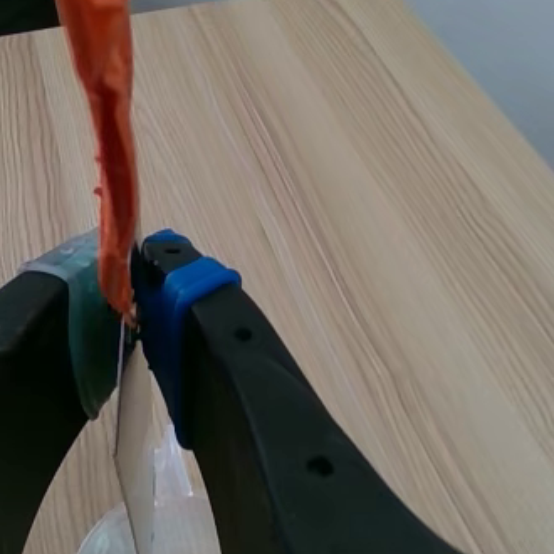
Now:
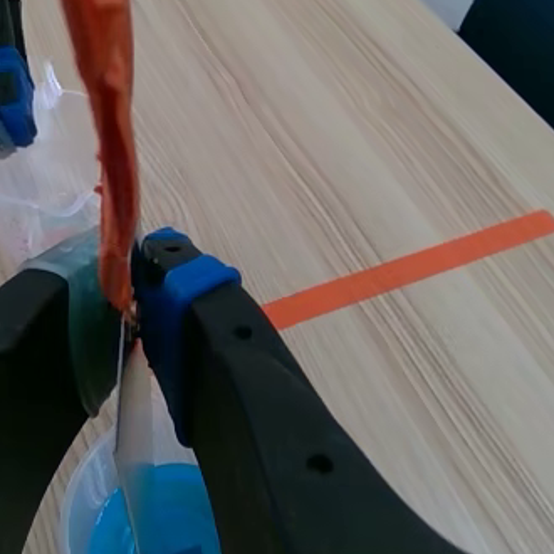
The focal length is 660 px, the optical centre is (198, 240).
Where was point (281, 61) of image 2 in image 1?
[443, 341]
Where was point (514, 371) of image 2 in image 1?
out of view
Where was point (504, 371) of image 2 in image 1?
out of view
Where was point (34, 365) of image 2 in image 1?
on the gripper
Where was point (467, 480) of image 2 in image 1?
out of view
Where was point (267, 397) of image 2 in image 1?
on the gripper
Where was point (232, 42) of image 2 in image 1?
[382, 309]
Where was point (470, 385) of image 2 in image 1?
out of view
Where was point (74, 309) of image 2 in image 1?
on the gripper
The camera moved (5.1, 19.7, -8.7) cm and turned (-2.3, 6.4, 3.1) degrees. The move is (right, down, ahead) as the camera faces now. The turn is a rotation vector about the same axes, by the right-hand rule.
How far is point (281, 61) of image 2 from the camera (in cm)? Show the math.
Same point in image 1: (443, 341)
Lens distortion: small
Corrected for the turn = (443, 341) rotated by (2.3, -6.4, -3.1) degrees = (365, 300)
Shift in y = 300 − 61 = 239 px
Pixels from centre = 300 − 240 = 60 px
Depth = (focal length × move down − pixels from centre × move ahead) ÷ shift = (660 × 19.7 − 60 × (-8.7)) ÷ 239 = (13002 − (-522)) ÷ 239 = 13524 ÷ 239 = 56.6 cm
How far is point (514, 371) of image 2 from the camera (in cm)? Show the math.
Same point in image 1: out of view, so can't triangulate
Estimated depth ≈ 39.5 cm
